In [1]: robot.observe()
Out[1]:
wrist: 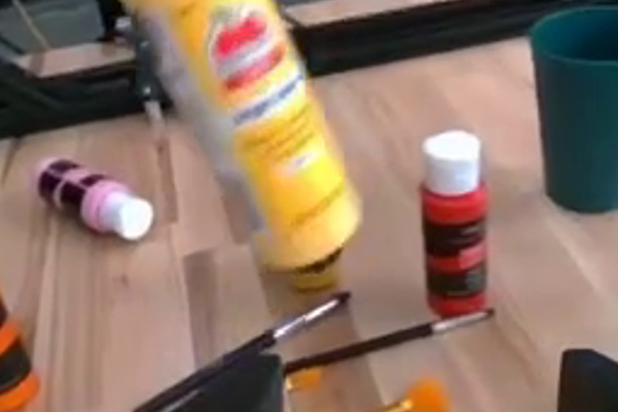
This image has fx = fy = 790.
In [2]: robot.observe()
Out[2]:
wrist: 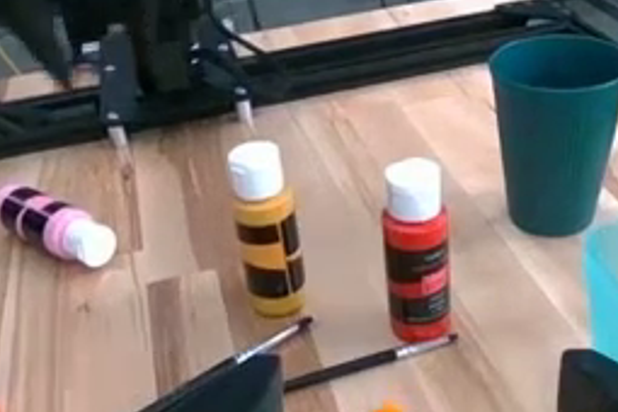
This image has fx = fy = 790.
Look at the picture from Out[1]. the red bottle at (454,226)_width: 3 centimetres
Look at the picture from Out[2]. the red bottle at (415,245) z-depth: 39 centimetres
